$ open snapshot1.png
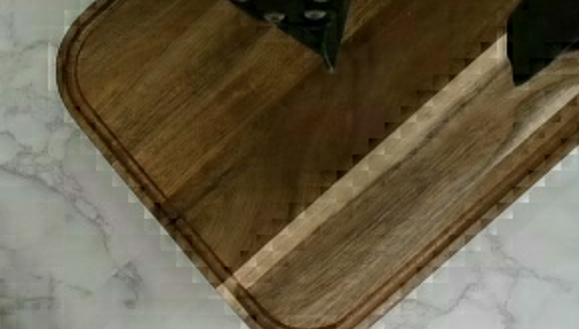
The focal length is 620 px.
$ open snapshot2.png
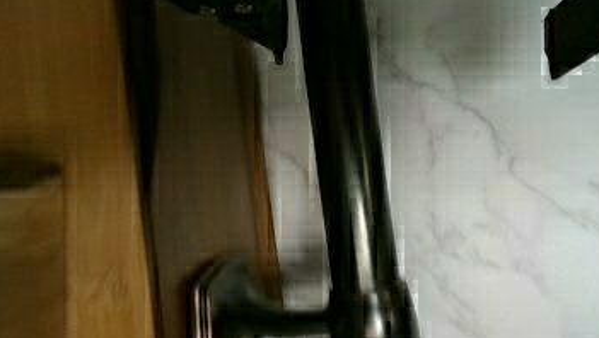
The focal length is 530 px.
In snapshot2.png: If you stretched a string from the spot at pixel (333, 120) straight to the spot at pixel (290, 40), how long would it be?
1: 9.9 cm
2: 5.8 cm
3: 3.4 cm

1: 9.9 cm

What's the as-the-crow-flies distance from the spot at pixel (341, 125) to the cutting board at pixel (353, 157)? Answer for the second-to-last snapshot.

2.5 cm.

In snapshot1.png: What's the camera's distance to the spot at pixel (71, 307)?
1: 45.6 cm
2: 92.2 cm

1: 45.6 cm

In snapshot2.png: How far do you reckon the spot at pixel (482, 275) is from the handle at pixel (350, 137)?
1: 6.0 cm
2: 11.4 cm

2: 11.4 cm

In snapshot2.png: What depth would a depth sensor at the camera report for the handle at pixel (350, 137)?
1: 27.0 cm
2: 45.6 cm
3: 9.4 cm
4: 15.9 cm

4: 15.9 cm

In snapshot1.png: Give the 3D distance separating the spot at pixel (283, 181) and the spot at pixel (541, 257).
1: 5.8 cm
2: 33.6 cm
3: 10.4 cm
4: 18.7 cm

4: 18.7 cm

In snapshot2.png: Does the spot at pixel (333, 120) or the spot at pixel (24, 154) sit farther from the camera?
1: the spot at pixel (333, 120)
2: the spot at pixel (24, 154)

1: the spot at pixel (333, 120)

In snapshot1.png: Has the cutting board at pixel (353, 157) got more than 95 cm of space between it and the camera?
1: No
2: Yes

1: No

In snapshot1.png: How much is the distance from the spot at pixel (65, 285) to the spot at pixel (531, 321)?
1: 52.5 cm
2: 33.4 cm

2: 33.4 cm

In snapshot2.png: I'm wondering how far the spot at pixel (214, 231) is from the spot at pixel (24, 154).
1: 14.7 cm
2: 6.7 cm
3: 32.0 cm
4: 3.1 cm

2: 6.7 cm

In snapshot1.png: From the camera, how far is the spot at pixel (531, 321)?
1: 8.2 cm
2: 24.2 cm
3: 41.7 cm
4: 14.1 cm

3: 41.7 cm

